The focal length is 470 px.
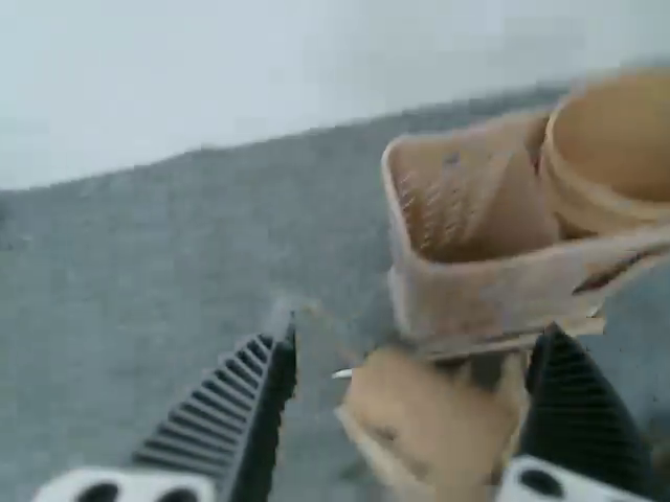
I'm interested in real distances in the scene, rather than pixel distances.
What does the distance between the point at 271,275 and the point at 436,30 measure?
22.3cm

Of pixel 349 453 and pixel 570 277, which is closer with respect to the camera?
pixel 570 277

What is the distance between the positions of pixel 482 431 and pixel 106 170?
14.86 inches

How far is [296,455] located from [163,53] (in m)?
0.295

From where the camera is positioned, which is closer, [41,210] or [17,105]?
[17,105]

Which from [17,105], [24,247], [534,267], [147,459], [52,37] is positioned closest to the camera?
[147,459]

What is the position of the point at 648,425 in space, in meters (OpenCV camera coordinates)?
(0.203, 0.111, 0.305)

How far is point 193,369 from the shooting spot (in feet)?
1.155

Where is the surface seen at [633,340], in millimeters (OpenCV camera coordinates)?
(208, 60, 329)

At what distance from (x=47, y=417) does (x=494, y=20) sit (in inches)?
17.38

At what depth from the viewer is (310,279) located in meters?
0.372

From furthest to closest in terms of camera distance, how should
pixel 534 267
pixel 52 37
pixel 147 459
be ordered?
1. pixel 52 37
2. pixel 534 267
3. pixel 147 459

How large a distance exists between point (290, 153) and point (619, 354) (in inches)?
11.87

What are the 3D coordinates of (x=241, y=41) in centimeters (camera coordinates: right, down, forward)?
(-6.6, -15.1, 33.6)

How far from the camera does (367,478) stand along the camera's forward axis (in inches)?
12.22

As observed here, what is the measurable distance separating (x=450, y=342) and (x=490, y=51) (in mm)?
229

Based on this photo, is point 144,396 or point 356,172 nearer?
point 144,396

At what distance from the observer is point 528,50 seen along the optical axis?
0.378m

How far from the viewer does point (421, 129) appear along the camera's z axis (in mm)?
422

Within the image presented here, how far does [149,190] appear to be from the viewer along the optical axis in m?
0.423

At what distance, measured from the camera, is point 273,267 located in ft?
1.246

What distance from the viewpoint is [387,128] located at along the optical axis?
42.7 centimetres

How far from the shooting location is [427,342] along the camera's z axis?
1.106 feet
